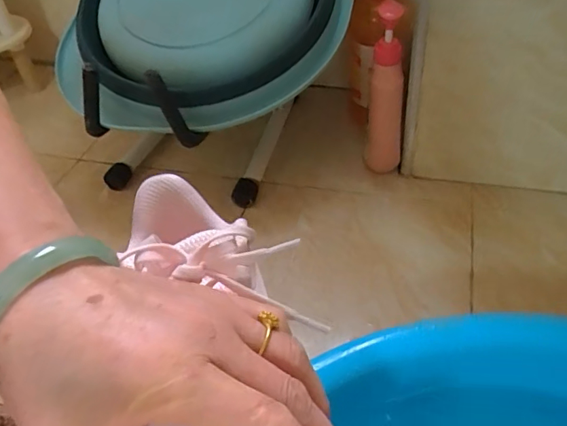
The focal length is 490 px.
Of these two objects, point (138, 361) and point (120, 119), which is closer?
point (138, 361)

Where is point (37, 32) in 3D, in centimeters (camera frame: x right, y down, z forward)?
(-45.6, -33.6, 92.9)

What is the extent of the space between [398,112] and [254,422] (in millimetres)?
546

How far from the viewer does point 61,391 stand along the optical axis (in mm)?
179

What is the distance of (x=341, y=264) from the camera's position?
23.56 inches

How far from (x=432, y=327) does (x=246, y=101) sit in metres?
0.347

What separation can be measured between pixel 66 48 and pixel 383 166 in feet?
1.488

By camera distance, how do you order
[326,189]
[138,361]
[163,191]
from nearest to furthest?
[138,361] → [163,191] → [326,189]

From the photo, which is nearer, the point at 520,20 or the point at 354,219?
the point at 520,20

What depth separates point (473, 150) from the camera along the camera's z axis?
631 mm

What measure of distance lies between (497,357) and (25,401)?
26.5 centimetres

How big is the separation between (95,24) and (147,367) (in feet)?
1.886

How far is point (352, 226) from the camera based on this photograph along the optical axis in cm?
64.3

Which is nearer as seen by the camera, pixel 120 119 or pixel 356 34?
pixel 120 119

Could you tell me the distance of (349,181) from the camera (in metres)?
0.701

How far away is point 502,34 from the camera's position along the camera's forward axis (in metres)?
0.538

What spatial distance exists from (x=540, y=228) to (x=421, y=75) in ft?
0.786

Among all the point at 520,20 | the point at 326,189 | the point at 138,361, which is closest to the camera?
the point at 138,361

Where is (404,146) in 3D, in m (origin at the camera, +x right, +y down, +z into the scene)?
(0.167, -0.092, 0.667)

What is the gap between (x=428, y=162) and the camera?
26.24 inches

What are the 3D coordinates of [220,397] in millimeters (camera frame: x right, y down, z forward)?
(-22, 65, 175)

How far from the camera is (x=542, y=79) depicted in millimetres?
541

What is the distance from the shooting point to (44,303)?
19.1 centimetres
